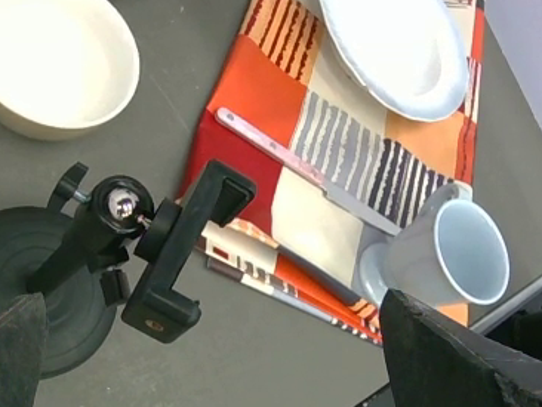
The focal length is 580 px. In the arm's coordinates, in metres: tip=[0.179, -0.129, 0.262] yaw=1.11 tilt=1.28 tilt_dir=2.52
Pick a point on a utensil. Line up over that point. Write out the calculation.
Utensil: pixel (296, 166)
Spot straight below the gripper: (23, 394)
Error right in the image ≈ 0.211 m
Error up in the image ≈ 0.205 m
Image right, in the arm's axes = (cos(yaw), sin(yaw)) = (cos(1.11), sin(1.11)) = (0.445, 0.896)
Image up, in the arm's axes = (-sin(yaw), cos(yaw)) = (-0.896, 0.445)
Move = error right × image right + error up × image up = 0.211 × (0.445, 0.896) + 0.205 × (-0.896, 0.445) = (-0.090, 0.280) m
New position = tip + move = (0.179, -0.129) + (-0.090, 0.280) = (0.089, 0.151) m
Distance to move = √((-0.090)² + 0.280²) = 0.294 m
Already lined up (within 0.02 m)? 0.294 ≥ 0.02, so no
